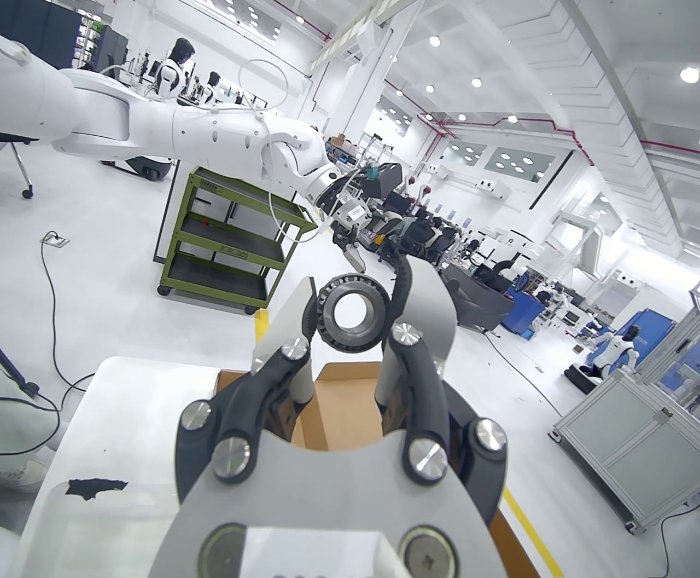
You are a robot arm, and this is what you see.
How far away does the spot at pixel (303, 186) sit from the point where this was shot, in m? It's roughly 0.45 m from the lens.
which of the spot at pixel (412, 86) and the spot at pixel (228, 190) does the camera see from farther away The more distant is the spot at pixel (412, 86).
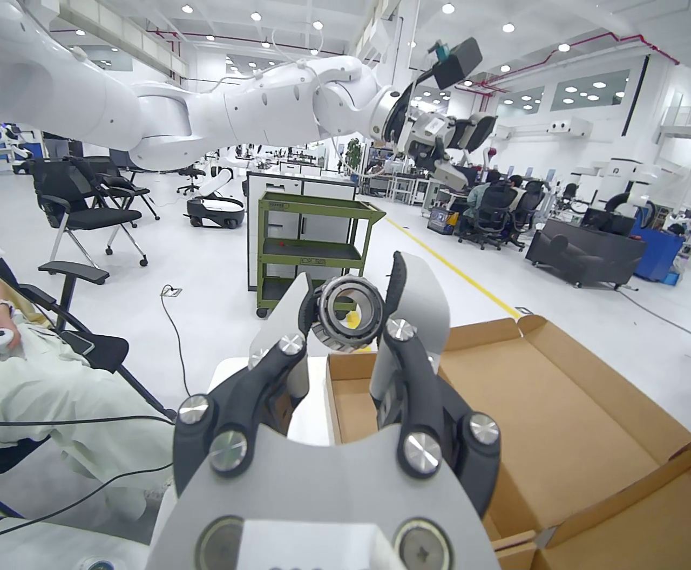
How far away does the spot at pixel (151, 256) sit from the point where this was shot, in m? It's roughly 2.25 m from the lens.
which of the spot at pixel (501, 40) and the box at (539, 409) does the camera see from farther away The more distant is the spot at pixel (501, 40).
